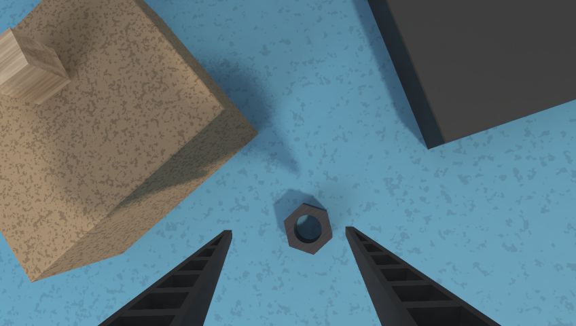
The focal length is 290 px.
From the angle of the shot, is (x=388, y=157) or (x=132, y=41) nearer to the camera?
(x=132, y=41)

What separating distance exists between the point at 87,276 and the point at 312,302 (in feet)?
0.640

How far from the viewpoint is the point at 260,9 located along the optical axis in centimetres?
24.6

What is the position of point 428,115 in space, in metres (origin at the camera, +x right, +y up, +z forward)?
(0.094, 0.032, 0.192)

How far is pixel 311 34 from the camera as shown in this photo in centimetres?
23.7

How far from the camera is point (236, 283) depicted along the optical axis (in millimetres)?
229

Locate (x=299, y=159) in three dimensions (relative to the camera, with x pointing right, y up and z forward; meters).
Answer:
(0.009, 0.002, 0.230)

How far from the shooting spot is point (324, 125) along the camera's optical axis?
22.9 centimetres

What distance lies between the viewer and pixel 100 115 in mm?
173

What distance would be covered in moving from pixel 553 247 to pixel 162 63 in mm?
283

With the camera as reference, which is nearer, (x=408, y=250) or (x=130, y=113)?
(x=130, y=113)

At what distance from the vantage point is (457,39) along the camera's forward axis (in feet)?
0.609

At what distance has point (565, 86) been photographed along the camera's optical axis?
17.4cm

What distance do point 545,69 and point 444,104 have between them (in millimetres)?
62

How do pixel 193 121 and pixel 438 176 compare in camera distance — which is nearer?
pixel 193 121

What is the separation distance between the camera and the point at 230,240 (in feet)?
0.524

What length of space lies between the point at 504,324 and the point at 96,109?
0.992ft
